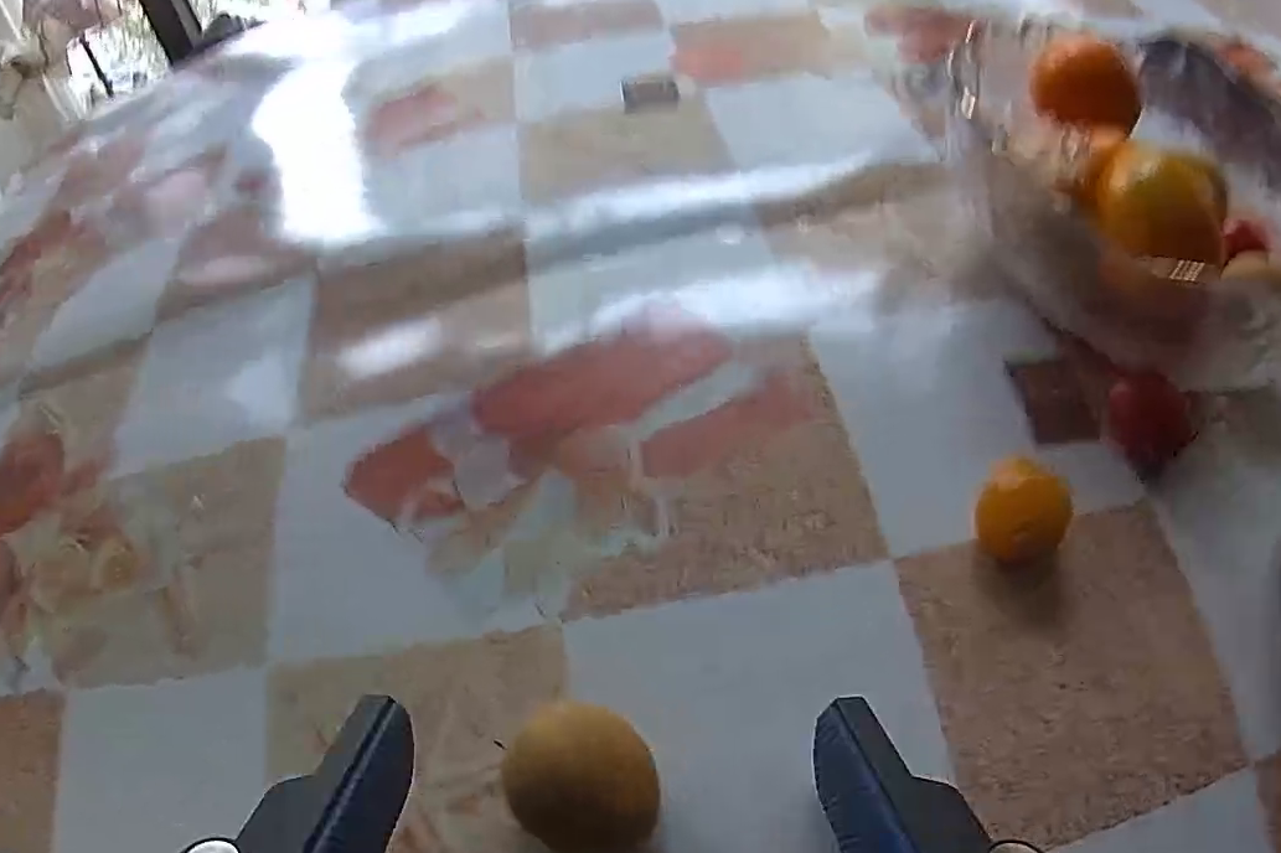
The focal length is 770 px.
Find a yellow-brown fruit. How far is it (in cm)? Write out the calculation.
Location: (584, 779)
Opposite edges: (500, 779), (659, 779)
Size in the image = 659 − 500 = 159 px
Physical size ≈ 2.5 cm
Distance = focal length × physical size / size in the image = 770 × 2.5 / 159 = 12.1 cm
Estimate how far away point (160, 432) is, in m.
0.198
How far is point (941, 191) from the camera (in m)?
0.203
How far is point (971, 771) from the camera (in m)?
0.122
